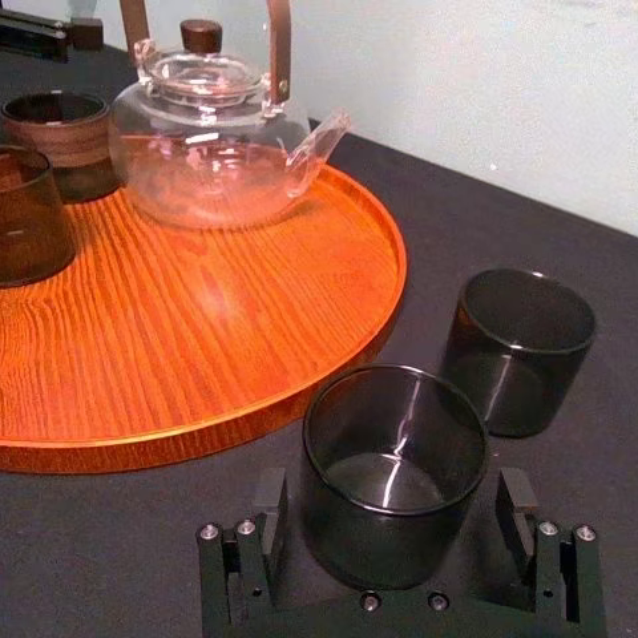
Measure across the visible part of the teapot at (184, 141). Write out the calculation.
Real size: about 13.2 cm
Edge pixels: (117, 175), (288, 90)
Apparent size = sqrt((288 - 117)^2 + (175 - 90)^2) = 191 px
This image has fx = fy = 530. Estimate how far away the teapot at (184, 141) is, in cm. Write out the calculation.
Distance from the camera = focal length * real size / apparent size = 530 * 13.2 / 191 = 36.6 cm
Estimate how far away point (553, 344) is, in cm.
27.6
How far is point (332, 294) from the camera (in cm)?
33.1
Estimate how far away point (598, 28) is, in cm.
39.3
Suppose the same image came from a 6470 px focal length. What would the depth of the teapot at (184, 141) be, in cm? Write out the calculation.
Distance from the camera = focal length * real size / apparent size = 6470 * 13.2 / 191 = 447.1 cm
